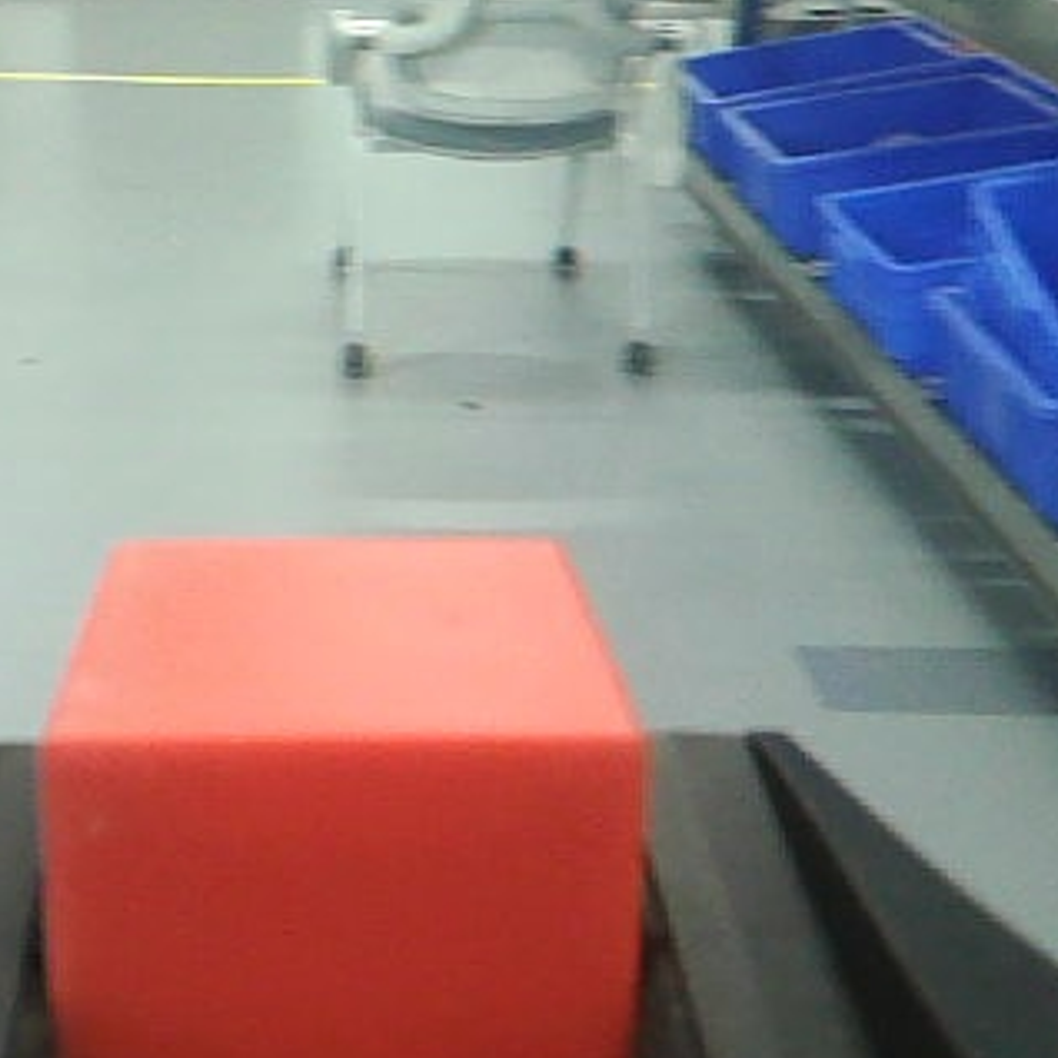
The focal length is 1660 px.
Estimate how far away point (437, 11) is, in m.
2.493
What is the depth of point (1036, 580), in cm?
181.3
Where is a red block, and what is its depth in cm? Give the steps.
Position in the image: (347, 766)
Endpoints: (49, 894), (641, 887)
Apparent size = √((641 − 49)² + (894 − 887)²) = 592 px
Actual size ≈ 3.4 cm
Distance from the camera = focal length × actual size / apparent size = 1660 × 3.4 / 592 = 9.5 cm
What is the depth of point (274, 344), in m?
2.782
